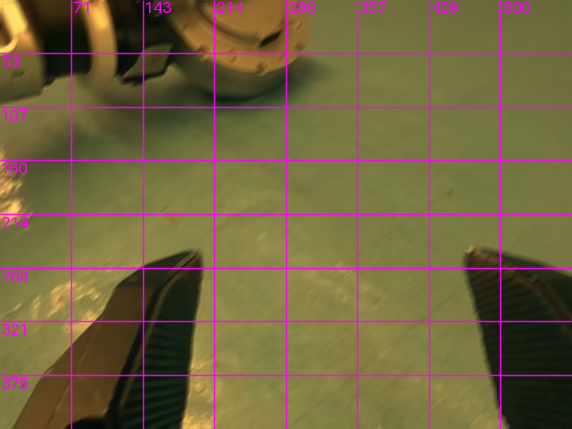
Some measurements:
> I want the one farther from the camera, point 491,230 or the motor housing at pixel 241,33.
The motor housing at pixel 241,33.
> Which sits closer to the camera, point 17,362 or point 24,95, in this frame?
Point 17,362 is in front.
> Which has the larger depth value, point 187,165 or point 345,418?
point 187,165
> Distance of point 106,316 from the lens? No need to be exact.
Depth: 3 inches.
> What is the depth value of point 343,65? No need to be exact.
It's about 13 inches away.
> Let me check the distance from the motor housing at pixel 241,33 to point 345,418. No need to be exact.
Straight line: 8 inches.
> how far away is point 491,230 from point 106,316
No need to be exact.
About 7 inches.
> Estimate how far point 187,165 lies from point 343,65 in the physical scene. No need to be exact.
Straight line: 6 inches.
